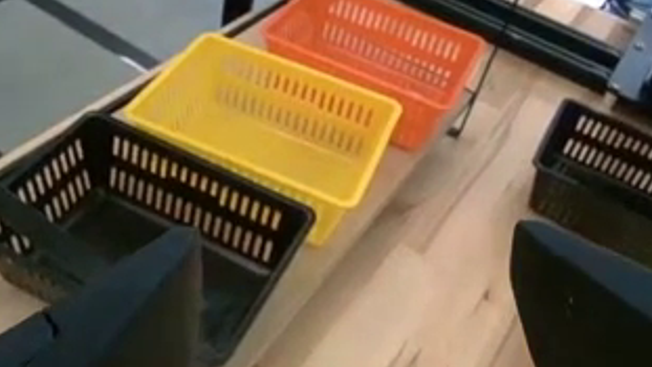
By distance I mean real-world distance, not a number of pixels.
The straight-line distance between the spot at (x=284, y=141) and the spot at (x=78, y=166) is 5.9 in.
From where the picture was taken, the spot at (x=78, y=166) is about 16.0 in away.
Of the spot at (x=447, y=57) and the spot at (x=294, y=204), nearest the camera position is the spot at (x=294, y=204).
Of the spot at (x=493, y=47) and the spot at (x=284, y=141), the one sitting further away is the spot at (x=493, y=47).
